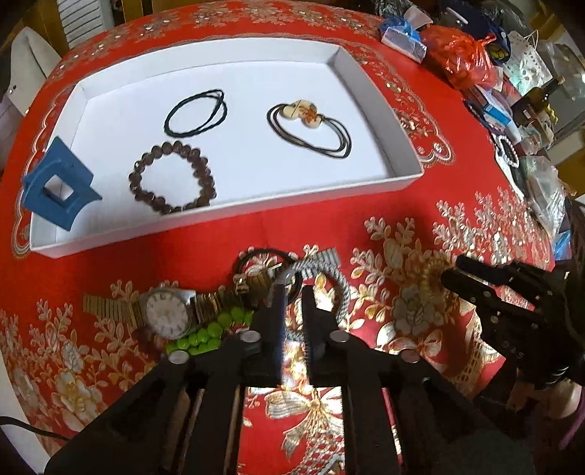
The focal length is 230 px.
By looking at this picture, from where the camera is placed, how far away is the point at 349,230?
180 mm

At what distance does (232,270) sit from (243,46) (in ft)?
0.82

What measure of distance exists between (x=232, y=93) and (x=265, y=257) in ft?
0.55

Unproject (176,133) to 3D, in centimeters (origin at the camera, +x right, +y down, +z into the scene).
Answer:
(-9.8, -8.9, 16.5)

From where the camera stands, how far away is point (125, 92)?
0.561 ft

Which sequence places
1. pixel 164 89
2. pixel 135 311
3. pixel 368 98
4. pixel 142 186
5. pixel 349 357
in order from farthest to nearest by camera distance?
pixel 368 98 > pixel 164 89 > pixel 142 186 > pixel 135 311 > pixel 349 357

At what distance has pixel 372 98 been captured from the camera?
20.6cm

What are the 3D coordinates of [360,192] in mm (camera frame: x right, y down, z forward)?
(56, -37, 181)

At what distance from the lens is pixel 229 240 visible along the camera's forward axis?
15.7cm

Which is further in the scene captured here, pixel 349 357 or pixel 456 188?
pixel 456 188

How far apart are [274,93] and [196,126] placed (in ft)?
0.29

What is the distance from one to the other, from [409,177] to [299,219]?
0.322ft

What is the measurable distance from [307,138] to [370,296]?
0.14 metres

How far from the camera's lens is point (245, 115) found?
0.612 feet

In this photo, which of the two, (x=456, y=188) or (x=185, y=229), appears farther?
(x=456, y=188)

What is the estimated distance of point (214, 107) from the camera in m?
0.18

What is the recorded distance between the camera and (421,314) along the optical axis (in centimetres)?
17.4

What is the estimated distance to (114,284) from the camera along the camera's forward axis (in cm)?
12.9

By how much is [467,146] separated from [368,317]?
1.082 ft

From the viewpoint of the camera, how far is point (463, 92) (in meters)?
0.35

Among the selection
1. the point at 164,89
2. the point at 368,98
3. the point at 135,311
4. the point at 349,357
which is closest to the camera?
the point at 349,357

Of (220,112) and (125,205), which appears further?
(220,112)

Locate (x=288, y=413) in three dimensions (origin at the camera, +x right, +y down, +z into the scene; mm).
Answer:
(-3, 127, 130)
